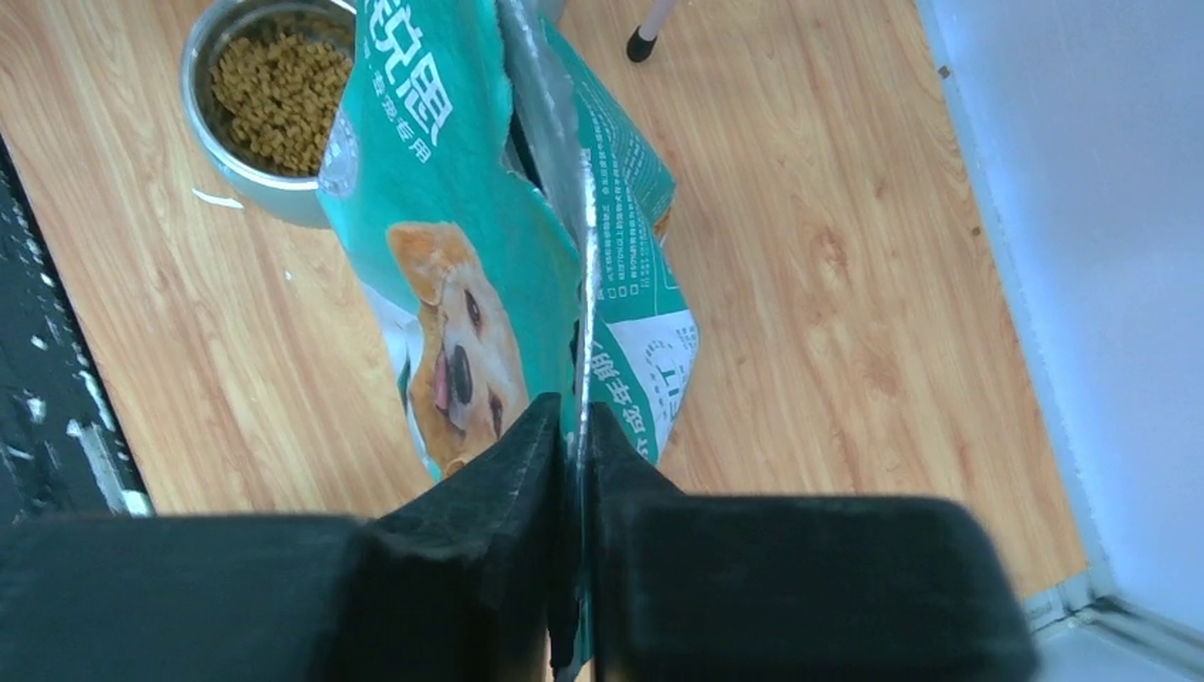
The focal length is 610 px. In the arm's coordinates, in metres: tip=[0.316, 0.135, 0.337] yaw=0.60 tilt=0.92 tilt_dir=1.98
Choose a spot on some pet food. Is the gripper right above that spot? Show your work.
Pet food: at (277, 77)
Where the gripper would land: (493, 369)
Error right in the image ≈ -0.145 m
Error up in the image ≈ 0.200 m
Image right, in the arm's axes = (cos(yaw), sin(yaw)) = (cos(0.60), sin(0.60)) = (0.825, 0.565)
Image up, in the arm's axes = (-sin(yaw), cos(yaw)) = (-0.565, 0.825)
Move = error right × image right + error up × image up = -0.145 × (0.825, 0.565) + 0.200 × (-0.565, 0.825) = (-0.233, 0.083) m
New position = tip + move = (0.316, 0.135) + (-0.233, 0.083) = (0.083, 0.218) m
Distance to move = √((-0.233)² + 0.083²) = 0.247 m
Lined up (within 0.02 m)? 0.247 ≥ 0.02, so no
